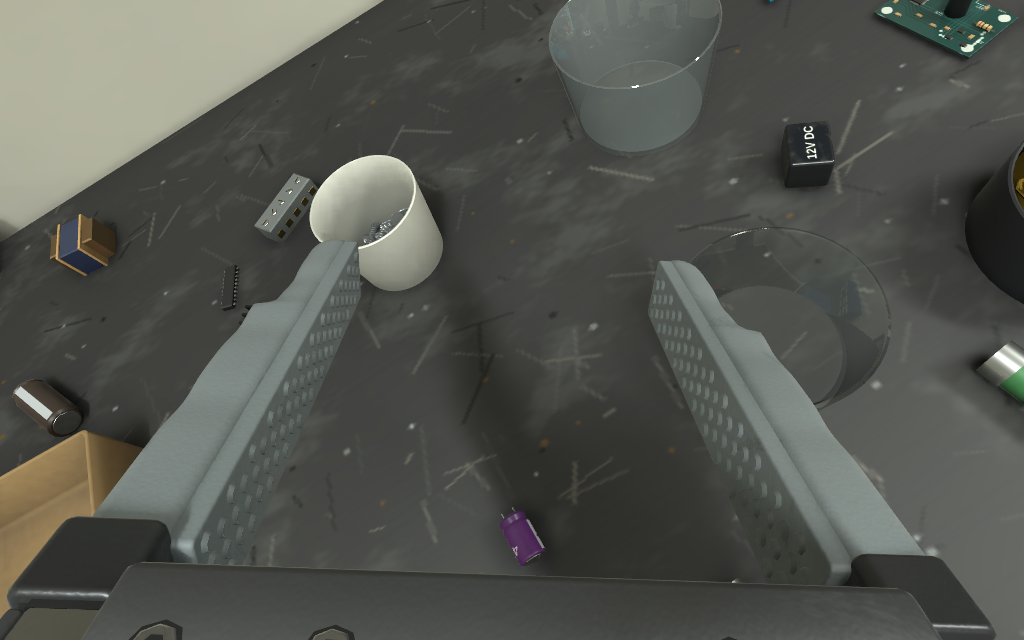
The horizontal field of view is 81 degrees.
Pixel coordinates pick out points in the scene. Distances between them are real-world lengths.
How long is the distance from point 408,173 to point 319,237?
4.9 centimetres

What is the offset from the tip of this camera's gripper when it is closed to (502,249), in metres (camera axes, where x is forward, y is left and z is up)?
(0.128, 0.004, 0.023)

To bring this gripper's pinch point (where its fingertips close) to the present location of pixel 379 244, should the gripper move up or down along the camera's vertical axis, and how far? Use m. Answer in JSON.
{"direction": "up", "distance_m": 0.021}

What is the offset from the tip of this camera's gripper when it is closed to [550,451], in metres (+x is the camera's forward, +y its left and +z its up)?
(0.079, -0.017, -0.065)

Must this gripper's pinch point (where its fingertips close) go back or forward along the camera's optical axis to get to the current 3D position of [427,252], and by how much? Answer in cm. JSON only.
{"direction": "forward", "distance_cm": 12.1}

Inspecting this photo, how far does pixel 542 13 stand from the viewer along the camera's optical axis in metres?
0.363

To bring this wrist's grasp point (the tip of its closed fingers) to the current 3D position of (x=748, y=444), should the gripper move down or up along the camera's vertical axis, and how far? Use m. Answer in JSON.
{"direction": "down", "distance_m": 0.033}

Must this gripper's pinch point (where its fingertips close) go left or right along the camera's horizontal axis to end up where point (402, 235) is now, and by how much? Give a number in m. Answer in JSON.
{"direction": "left", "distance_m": 0.047}

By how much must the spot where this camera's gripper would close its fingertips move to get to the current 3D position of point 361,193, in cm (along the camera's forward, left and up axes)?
(13.1, 7.3, 5.1)

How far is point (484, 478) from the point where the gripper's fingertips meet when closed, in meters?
0.112

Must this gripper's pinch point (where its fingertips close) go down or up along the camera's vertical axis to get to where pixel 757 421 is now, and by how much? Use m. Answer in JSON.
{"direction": "down", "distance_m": 0.029}

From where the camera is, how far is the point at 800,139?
259 mm

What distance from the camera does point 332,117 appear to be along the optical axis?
14.59 inches

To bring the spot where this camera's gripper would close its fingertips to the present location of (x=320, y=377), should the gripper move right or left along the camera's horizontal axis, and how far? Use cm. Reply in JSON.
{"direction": "left", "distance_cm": 4.0}

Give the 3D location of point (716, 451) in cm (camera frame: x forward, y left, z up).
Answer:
(11.7, -4.0, -2.5)

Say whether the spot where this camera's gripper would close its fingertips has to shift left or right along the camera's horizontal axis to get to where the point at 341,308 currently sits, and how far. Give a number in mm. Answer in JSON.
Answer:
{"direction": "left", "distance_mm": 40}

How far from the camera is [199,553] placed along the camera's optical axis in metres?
0.077

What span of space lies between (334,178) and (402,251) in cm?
5.1

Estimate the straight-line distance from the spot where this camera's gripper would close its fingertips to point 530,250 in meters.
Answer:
0.126

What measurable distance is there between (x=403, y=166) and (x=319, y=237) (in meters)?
0.050
